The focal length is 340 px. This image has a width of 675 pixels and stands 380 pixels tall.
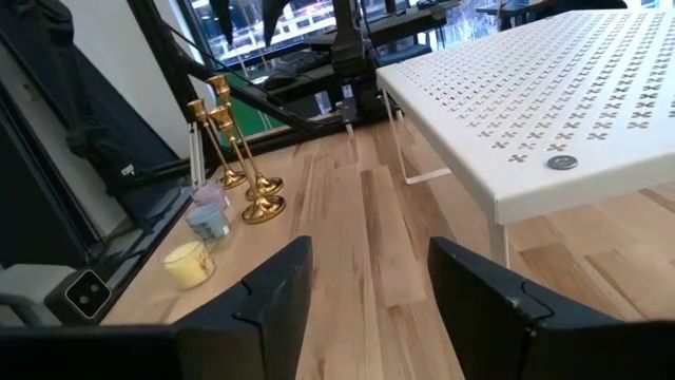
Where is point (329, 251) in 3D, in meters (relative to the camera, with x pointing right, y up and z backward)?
(-0.016, -0.068, -0.382)

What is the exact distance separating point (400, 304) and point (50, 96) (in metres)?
3.167

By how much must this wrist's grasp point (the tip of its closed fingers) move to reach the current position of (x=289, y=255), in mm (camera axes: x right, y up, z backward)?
(-25, 2, 20)

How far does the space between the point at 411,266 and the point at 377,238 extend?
0.214ft

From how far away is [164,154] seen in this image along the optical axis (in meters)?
3.243

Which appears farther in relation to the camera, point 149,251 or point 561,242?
point 149,251

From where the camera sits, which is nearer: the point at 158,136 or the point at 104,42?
the point at 104,42

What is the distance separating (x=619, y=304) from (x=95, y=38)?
12.036ft

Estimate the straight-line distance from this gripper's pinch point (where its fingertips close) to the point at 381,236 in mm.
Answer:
273

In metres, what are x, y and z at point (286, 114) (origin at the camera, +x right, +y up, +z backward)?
(-0.124, 0.163, -0.734)

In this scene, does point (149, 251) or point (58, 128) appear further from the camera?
point (58, 128)

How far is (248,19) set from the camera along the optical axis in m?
3.421

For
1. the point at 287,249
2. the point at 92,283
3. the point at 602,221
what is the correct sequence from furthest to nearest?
1. the point at 92,283
2. the point at 602,221
3. the point at 287,249

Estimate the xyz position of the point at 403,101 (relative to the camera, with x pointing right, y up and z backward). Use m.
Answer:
(0.046, 0.069, -0.267)

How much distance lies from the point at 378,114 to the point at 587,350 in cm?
70.4

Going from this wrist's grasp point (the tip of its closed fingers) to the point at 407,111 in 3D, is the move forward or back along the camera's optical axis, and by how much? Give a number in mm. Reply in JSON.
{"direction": "forward", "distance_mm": 144}

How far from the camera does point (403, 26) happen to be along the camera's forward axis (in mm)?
1136

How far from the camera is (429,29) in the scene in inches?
45.70

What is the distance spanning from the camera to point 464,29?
329.9 cm

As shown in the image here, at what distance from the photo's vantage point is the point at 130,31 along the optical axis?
9.302 feet

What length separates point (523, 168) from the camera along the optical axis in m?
0.131

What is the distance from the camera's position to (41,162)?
2275 mm

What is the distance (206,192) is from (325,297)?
32.0 cm

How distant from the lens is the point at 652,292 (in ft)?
0.774

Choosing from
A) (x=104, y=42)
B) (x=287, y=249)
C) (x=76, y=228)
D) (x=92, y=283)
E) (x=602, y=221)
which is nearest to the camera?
(x=287, y=249)

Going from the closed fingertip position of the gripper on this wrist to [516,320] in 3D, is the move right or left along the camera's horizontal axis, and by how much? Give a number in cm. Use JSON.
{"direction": "right", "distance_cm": 2.1}

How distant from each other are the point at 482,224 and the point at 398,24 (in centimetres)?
97.3
